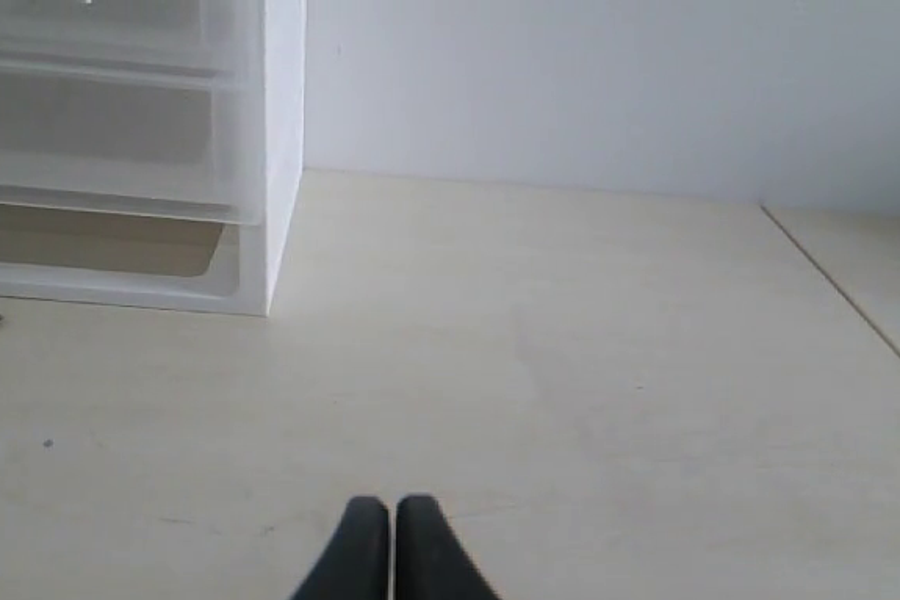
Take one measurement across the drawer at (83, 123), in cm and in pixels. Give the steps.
True size ≈ 7.4 cm
Edge pixels: (77, 208), (87, 76)
Apparent size = √((87 − 77)² + (208 − 76)²) = 132 px
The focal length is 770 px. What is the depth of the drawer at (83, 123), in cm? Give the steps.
Distance from the camera = focal length × true size ÷ apparent size = 770 × 7.4 ÷ 132 = 43.2 cm
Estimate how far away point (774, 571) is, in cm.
34.6
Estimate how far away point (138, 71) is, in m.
0.386
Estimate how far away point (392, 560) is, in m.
0.098
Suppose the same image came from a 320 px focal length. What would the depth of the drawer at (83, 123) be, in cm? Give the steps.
Distance from the camera = focal length × true size ÷ apparent size = 320 × 7.4 ÷ 132 = 17.9 cm
